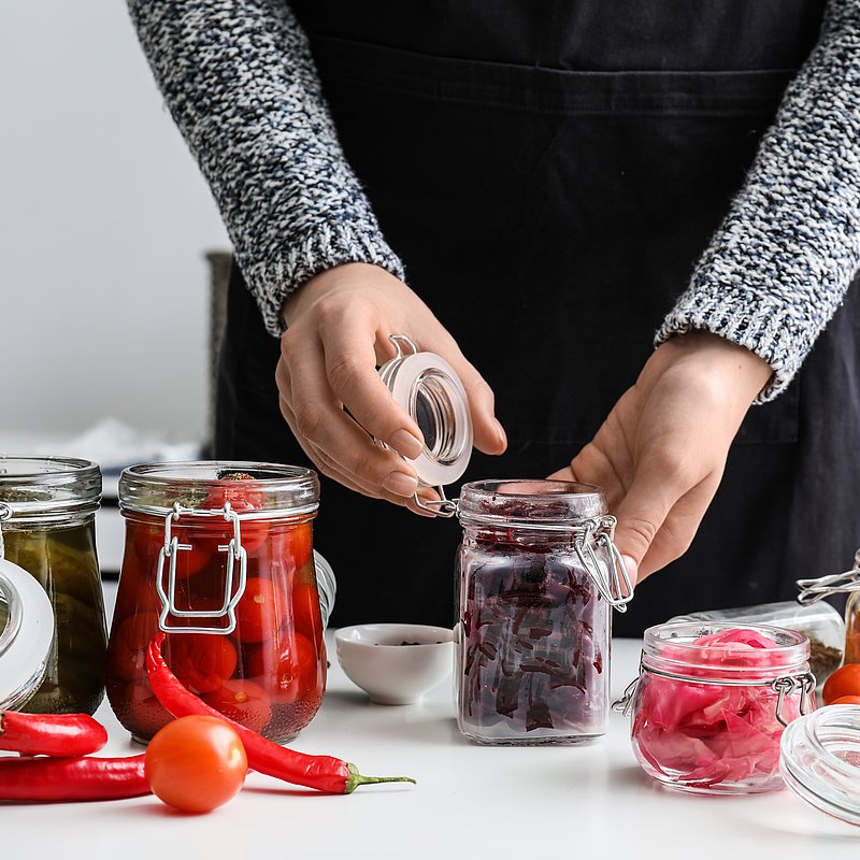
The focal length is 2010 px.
the red chili pepper seen at (256, 743) actual length (cm) = 11.3
the red chili pepper seen at (256, 743) range from camera (cm) = 79.2
depth of the jar of pickled pink cabbage seen at (717, 704) (cm) = 80.8
